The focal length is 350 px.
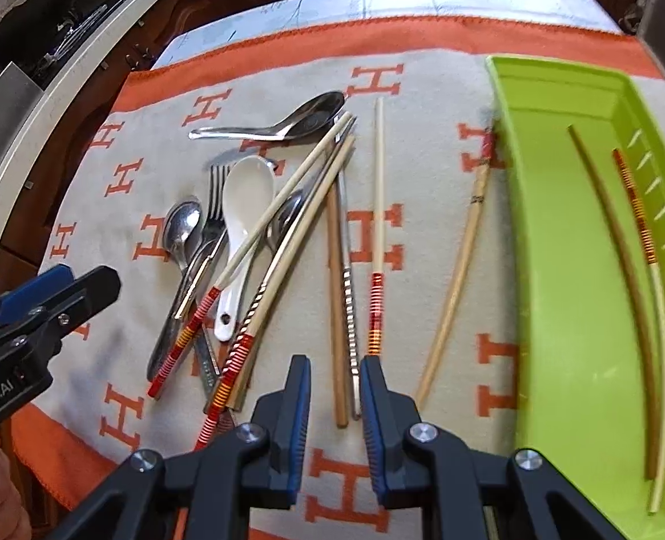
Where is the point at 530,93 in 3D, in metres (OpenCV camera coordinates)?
(0.143, -0.129, 0.200)

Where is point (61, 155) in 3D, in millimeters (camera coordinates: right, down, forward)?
(-396, -169, 375)

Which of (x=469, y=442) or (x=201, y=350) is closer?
(x=469, y=442)

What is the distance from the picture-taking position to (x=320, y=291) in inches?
8.10

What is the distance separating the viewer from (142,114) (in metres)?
0.358

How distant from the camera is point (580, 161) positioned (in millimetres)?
188

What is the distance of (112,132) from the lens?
0.363 metres

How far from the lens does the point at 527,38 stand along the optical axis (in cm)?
24.7

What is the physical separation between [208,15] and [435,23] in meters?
0.647

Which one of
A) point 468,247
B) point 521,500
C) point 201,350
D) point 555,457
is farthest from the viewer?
point 201,350

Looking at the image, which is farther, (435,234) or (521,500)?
(435,234)

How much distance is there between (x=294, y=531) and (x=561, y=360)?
0.568 feet

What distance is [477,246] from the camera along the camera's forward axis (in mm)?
190

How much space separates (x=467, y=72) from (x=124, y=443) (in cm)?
40.0

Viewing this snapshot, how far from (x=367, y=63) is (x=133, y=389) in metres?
0.333

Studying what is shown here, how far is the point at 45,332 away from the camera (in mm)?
99

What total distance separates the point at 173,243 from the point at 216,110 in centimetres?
15.4

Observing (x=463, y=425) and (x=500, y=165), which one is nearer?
(x=463, y=425)

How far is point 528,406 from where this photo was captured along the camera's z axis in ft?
0.404

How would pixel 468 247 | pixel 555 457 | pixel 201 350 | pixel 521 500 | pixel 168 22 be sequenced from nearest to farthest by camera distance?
pixel 521 500 → pixel 555 457 → pixel 468 247 → pixel 201 350 → pixel 168 22

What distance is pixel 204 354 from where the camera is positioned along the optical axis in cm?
20.8

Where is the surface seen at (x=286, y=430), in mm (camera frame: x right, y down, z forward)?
(-12, 42, 83)

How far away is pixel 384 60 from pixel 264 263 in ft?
0.694
